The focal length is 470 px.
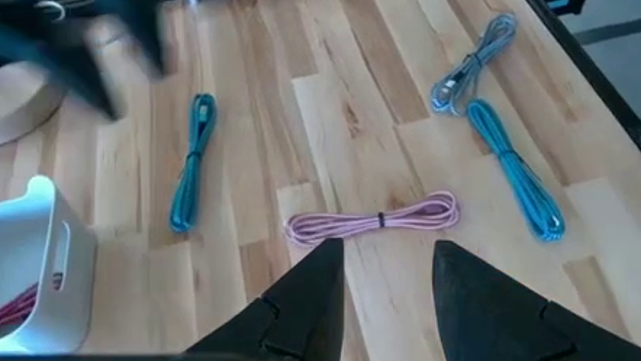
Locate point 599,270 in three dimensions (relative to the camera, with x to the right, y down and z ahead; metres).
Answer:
(0.241, 0.078, 0.387)

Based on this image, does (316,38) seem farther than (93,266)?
Yes

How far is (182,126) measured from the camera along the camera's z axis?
532 millimetres

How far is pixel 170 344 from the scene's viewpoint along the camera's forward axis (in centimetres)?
39.7

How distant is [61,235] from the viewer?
392mm

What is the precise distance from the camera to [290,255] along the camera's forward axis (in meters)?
0.430

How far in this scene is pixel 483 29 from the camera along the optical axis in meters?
0.570

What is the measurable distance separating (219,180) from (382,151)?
16.8cm

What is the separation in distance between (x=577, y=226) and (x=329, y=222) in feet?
0.745

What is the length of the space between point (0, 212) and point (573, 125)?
55.4cm

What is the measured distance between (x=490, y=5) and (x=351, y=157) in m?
0.300

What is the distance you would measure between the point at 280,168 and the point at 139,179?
0.146 metres

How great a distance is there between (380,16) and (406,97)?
0.147 metres

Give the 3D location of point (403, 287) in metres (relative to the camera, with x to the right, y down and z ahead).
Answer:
(0.072, 0.093, 0.400)

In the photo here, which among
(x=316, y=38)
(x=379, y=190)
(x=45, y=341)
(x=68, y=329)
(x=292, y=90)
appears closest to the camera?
(x=45, y=341)

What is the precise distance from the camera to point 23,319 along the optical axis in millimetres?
409

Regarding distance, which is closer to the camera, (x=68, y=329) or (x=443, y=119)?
(x=68, y=329)

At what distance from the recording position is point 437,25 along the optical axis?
584 mm

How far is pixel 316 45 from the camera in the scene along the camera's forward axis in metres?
0.584

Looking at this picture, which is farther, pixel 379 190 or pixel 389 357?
pixel 379 190

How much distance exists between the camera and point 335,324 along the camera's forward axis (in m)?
0.082

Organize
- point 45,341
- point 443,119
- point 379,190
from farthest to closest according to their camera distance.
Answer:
1. point 443,119
2. point 379,190
3. point 45,341

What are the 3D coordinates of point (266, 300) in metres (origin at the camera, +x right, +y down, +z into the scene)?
(-0.008, 0.019, 0.075)
